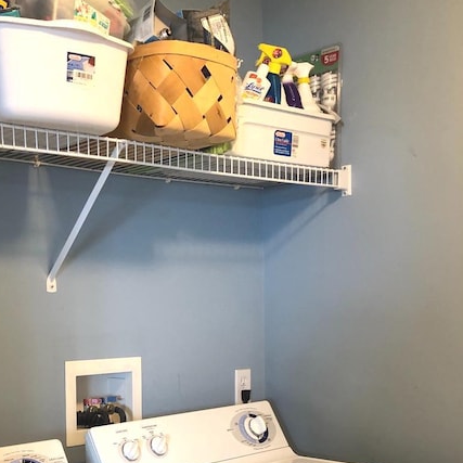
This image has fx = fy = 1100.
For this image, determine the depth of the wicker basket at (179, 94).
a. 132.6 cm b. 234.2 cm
b.

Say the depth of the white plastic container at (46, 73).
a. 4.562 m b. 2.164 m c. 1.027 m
b.

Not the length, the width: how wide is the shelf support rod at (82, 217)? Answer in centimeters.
1.7 cm

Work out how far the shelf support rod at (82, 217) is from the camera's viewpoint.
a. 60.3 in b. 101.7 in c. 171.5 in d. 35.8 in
b.

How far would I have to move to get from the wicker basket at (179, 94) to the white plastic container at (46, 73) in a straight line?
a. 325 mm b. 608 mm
a.

